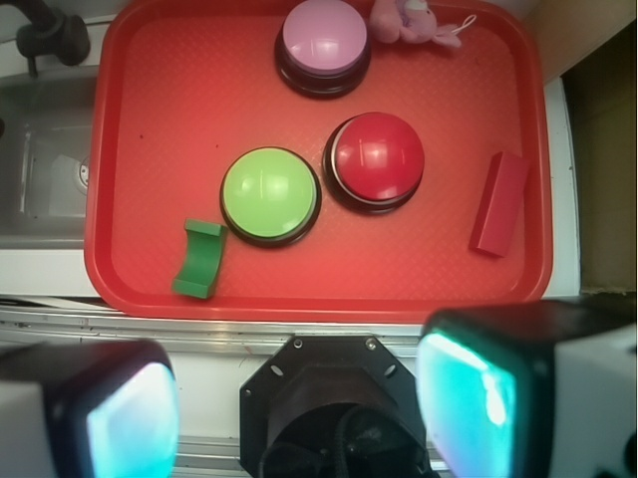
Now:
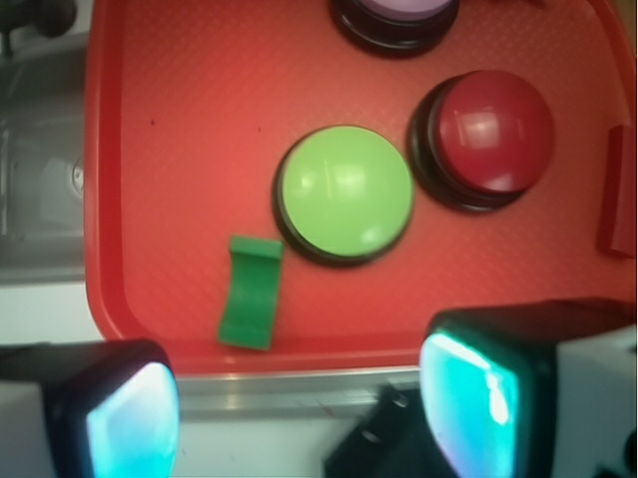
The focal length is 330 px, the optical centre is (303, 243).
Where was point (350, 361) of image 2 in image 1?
[267, 315]
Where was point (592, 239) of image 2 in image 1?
[464, 240]
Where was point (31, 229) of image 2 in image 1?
[44, 208]
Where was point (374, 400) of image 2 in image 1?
[282, 344]
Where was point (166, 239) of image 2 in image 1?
[144, 221]
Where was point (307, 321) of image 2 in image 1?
[240, 286]
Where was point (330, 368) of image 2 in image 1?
[252, 320]
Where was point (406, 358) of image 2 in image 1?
[308, 317]
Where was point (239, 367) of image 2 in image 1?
[187, 314]
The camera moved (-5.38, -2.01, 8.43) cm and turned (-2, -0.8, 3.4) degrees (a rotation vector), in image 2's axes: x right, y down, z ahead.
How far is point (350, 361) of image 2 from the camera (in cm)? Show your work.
Same point in image 1: (267, 315)
Lens distortion: small
With the camera's turn undone = (267, 315) rotated by (2, 0.8, -3.4) degrees = (276, 305)
Parallax in x = 276 - 350 = -74 px
Pixels from centre = 276 - 303 = -27 px
Depth = (focal length * move right - pixels from centre * move ahead) / parallax = (330 * (-5.38) - (-27) * 8.43) / (-74) = (-1775.4 - (-227.61)) / (-74) = -1547.79 / (-74) = 20.9 cm
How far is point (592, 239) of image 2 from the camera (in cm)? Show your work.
Same point in image 1: (464, 240)
Lens distortion: too large to triangulate
Depth by eye ≈ 22.3 cm
